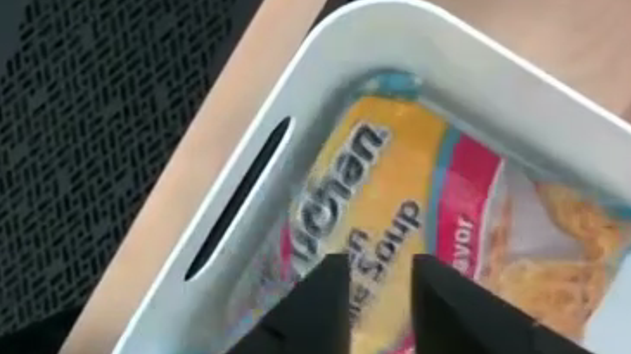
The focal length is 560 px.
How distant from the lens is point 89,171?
508 millimetres

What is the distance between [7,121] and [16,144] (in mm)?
23

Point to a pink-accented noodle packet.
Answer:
(462, 256)

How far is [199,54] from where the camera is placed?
491 millimetres

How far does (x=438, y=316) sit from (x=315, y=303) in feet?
0.06

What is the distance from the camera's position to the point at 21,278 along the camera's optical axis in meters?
0.52

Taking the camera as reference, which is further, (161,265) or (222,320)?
(161,265)

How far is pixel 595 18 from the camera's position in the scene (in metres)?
0.20

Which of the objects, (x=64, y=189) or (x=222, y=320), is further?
(x=64, y=189)

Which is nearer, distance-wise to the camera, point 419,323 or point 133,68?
point 419,323

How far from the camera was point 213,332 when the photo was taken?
18.5 centimetres

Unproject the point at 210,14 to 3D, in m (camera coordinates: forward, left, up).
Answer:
(0.493, 0.092, 0.142)

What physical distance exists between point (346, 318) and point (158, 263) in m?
0.15

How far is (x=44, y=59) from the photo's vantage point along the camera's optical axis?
0.52 metres

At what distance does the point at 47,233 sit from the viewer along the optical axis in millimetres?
514

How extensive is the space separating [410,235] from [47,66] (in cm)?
46.2

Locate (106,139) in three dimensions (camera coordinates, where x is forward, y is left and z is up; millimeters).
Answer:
(507, 188, 34)

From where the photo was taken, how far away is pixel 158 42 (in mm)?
500
